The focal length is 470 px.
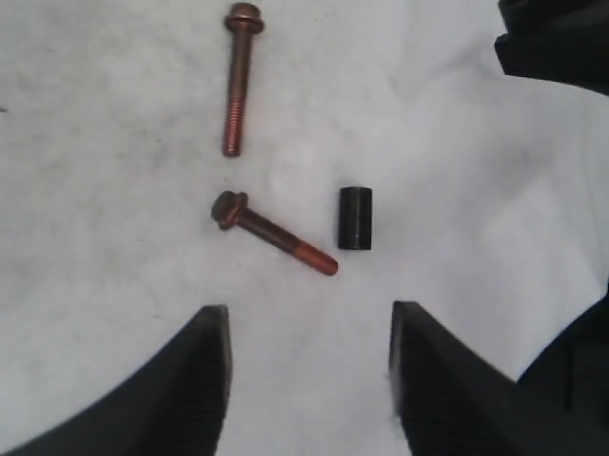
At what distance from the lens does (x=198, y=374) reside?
92mm

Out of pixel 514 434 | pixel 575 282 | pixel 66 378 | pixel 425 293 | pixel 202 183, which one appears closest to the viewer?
pixel 514 434

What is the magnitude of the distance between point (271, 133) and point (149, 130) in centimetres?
6.6

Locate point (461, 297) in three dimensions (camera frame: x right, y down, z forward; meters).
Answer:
(0.105, 0.061, 0.317)

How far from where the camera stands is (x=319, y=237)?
0.889 ft

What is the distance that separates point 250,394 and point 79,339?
3.40 inches

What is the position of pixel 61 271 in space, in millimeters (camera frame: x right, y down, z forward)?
(-106, 28, 207)

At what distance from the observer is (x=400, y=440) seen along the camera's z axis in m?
0.28

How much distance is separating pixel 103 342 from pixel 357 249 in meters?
0.14

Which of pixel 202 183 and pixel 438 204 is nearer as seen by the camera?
pixel 202 183

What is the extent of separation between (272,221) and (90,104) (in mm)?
106

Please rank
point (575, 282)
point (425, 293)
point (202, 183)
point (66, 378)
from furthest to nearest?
point (575, 282) > point (425, 293) > point (202, 183) > point (66, 378)

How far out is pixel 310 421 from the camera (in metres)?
0.25

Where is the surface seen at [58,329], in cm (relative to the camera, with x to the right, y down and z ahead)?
(-10.5, 5.2, 20.3)

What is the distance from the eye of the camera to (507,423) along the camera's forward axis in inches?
2.65

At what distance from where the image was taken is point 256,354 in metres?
0.24

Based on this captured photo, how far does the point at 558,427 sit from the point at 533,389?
1.035ft

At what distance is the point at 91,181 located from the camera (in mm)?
218

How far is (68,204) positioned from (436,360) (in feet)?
0.60

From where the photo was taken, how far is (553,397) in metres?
0.35

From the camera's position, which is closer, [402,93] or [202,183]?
[202,183]

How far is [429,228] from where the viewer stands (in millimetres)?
312

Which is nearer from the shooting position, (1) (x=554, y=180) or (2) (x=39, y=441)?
(2) (x=39, y=441)
